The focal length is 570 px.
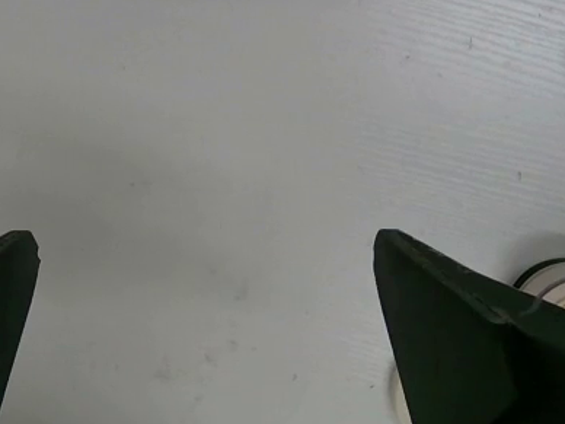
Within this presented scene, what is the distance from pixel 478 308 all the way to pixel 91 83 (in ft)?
0.963

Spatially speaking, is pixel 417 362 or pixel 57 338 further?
pixel 57 338

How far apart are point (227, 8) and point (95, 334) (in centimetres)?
22.4

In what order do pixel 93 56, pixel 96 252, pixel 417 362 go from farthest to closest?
pixel 96 252 > pixel 93 56 > pixel 417 362

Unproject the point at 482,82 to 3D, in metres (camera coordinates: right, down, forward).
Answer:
(0.110, -0.072, 0.323)

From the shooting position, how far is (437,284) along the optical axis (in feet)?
0.354

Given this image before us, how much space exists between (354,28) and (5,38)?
0.210 metres

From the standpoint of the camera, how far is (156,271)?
358 mm

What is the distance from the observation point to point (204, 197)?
34.5 centimetres

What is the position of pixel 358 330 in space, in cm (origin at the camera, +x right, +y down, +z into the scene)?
(4.6, 7.2, 36.2)

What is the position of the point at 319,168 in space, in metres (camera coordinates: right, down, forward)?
(0.021, -0.026, 0.338)

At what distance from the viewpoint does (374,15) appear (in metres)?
0.317

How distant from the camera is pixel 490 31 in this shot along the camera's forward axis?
12.47 inches

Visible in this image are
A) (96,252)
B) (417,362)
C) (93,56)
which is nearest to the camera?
(417,362)

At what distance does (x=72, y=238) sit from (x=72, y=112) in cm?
8.0

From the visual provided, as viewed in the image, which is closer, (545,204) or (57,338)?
(545,204)

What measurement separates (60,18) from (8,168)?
0.101 meters

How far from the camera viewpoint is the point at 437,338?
10.9cm

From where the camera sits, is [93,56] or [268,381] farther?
[268,381]

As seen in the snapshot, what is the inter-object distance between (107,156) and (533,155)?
248 mm

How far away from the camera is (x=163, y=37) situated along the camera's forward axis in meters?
0.323

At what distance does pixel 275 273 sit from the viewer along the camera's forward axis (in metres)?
0.355

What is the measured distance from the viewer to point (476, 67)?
0.322 meters
